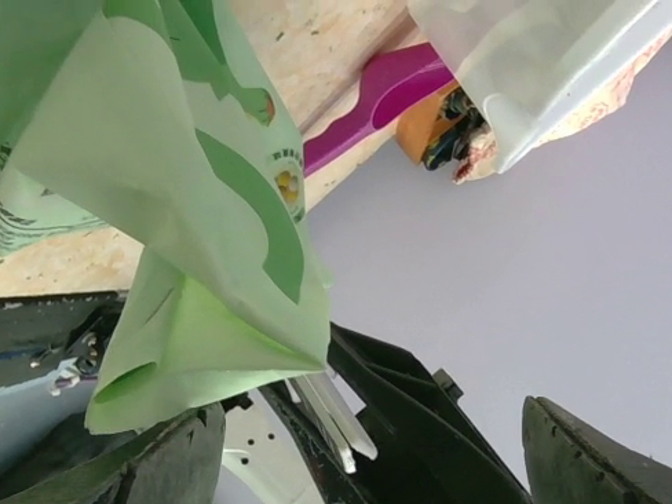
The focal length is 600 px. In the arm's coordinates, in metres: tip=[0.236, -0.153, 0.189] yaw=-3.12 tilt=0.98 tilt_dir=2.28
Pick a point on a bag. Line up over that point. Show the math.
Bag: pixel (50, 116)
Where the gripper would land: (23, 37)
Offset right in the image ≈ -0.006 m (measured parallel to the ground, though from here the point appears right of the landing spot)
Offset up in the image ≈ 0.021 m (measured parallel to the ground, though from here the point appears below the landing spot)
Image right, in the arm's axes = (cos(yaw), sin(yaw)) = (cos(-3.12), sin(-3.12)) = (-1.000, -0.022)
Image up, in the arm's axes = (-sin(yaw), cos(yaw)) = (0.022, -1.000)
Move = offset right × image right + offset up × image up = -0.006 × (-1.000, -0.022) + 0.021 × (0.022, -1.000) = (0.006, -0.021) m
Goal = tip + move = (0.236, -0.153) + (0.006, -0.021) = (0.242, -0.174) m
Distance to move = √(0.006² + (-0.021)²) = 0.022 m
Lined up before moving (within 0.02 m)? 0.022 ≥ 0.02, so no
